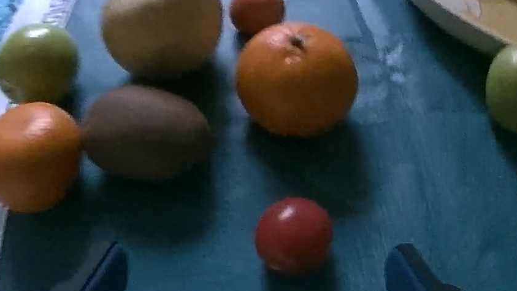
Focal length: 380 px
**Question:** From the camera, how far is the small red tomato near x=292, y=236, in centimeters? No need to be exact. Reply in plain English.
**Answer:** The distance from the camera to the small red tomato near x=292, y=236 is 14 cm.

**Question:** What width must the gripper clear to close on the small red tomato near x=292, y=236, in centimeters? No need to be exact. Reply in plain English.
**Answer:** For the small red tomato near x=292, y=236, the width is 3 cm.

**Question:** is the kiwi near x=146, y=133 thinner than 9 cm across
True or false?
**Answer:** true

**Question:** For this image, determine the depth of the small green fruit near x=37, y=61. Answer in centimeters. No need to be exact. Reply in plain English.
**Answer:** Looking through the camera, the small green fruit near x=37, y=61 is about 18 cm away.

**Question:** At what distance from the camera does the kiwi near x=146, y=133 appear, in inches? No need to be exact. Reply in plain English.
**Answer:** Along the camera's viewing axis, the kiwi near x=146, y=133 is 6 in out.

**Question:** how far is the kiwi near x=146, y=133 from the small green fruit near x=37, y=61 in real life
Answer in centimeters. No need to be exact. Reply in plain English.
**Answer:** Between the small green fruit near x=37, y=61 and the kiwi near x=146, y=133, the distance is 9 cm.

